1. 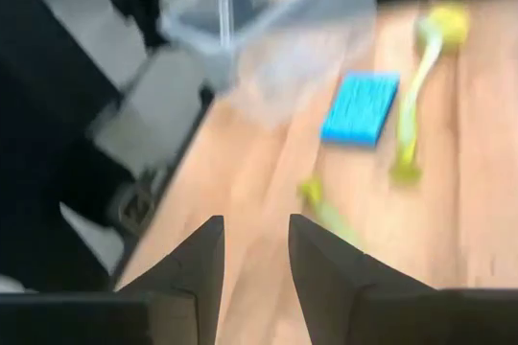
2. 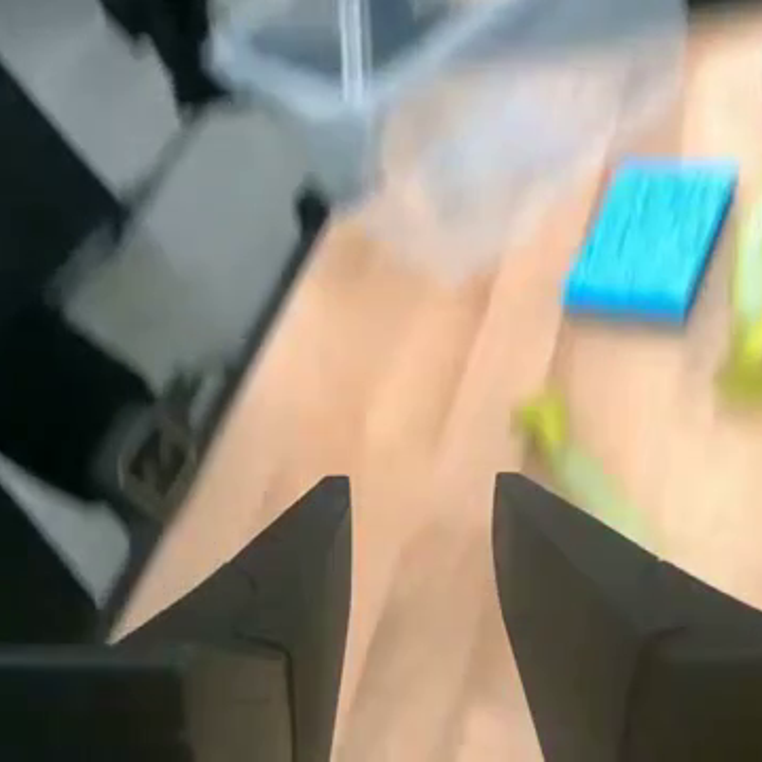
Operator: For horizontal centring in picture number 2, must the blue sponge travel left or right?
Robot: left
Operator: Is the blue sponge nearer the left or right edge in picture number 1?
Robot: right
